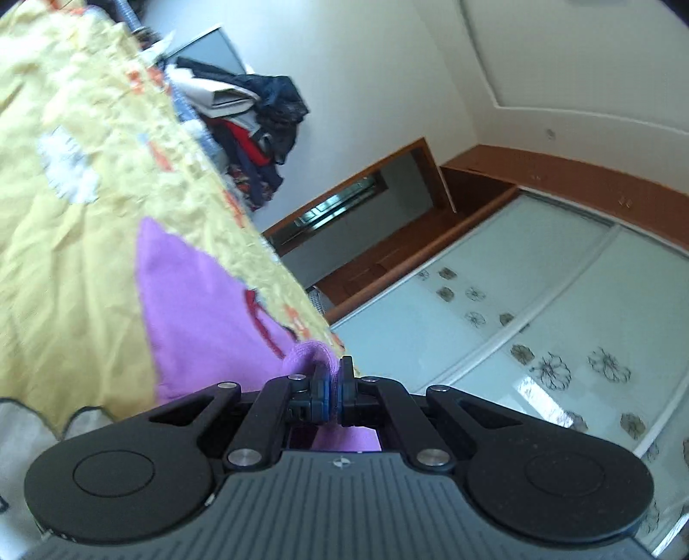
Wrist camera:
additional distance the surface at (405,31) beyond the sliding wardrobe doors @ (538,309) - 37 inches.
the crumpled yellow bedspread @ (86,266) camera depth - 5 inches.
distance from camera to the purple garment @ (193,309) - 9 inches.
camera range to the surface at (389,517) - 2 inches.
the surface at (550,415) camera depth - 34 inches.
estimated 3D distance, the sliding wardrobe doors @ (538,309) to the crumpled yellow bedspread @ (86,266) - 58 inches.
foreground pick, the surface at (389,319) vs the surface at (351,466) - The surface at (351,466).
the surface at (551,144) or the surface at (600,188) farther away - The surface at (551,144).
